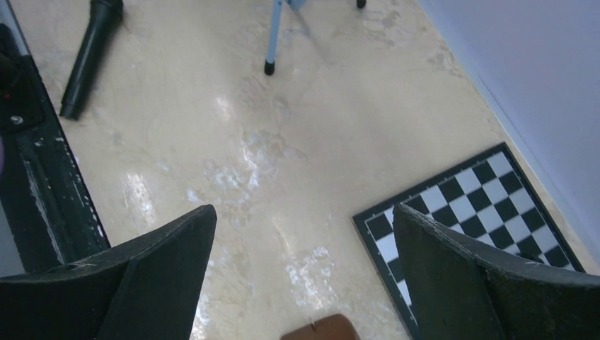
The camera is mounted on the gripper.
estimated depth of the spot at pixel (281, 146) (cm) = 53.0
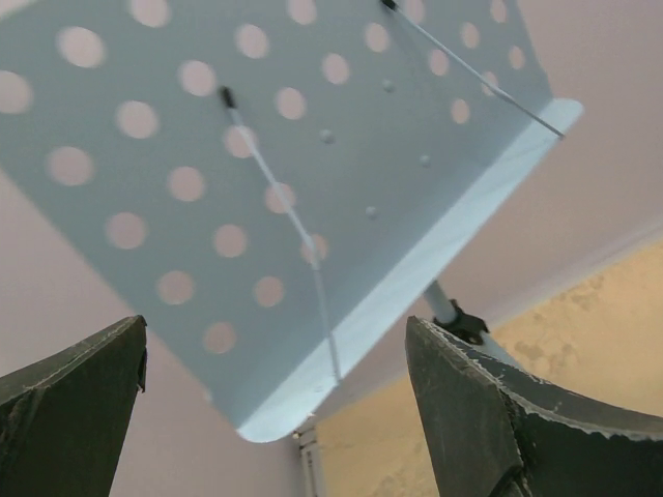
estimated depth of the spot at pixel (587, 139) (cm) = 71.1
